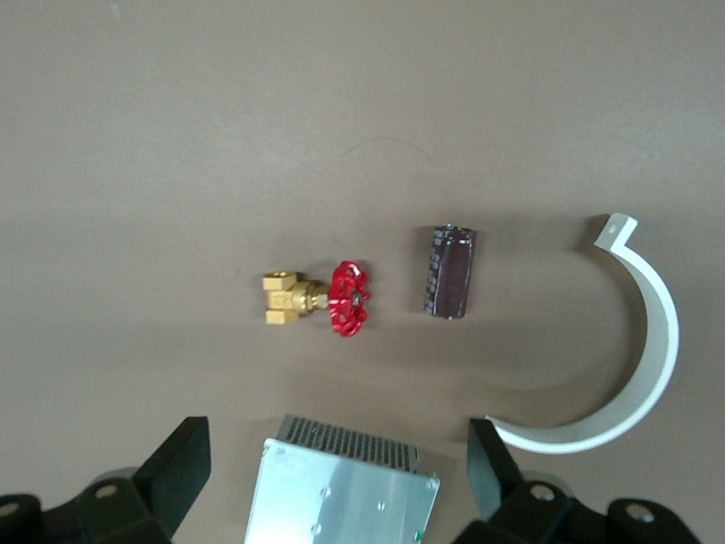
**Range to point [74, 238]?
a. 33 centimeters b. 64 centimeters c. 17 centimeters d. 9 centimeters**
a

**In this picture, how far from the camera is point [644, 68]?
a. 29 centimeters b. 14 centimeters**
a

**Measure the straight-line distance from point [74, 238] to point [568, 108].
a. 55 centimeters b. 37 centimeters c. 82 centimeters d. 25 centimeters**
b

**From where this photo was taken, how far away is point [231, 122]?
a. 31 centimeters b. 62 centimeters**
a

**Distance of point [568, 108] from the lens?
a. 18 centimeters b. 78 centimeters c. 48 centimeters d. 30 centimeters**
d

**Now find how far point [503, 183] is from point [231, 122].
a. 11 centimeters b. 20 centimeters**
b

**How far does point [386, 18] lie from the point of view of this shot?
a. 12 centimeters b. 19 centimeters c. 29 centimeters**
c

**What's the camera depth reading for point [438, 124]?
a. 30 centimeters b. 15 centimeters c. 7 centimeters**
a

